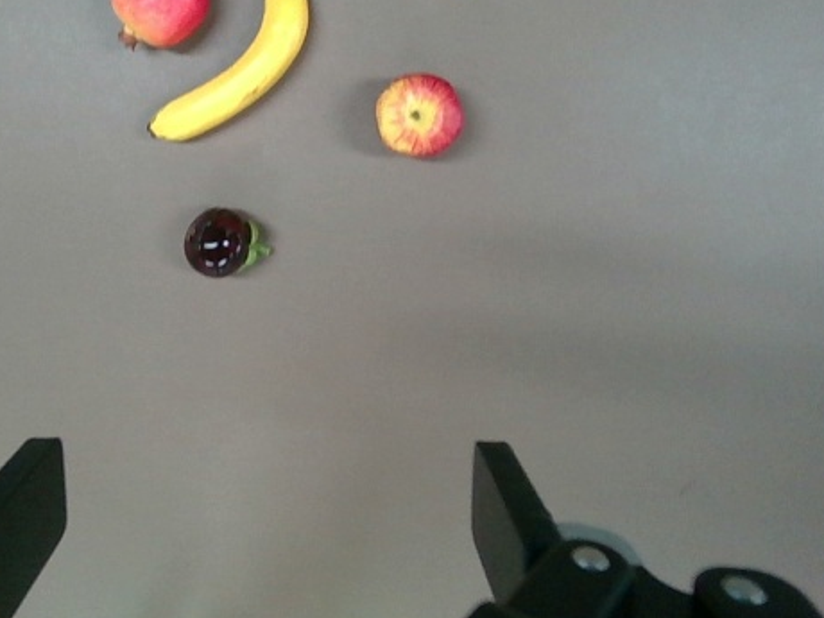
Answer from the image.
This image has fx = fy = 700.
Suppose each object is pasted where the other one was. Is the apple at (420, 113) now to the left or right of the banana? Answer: left
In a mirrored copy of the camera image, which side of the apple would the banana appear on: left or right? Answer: right
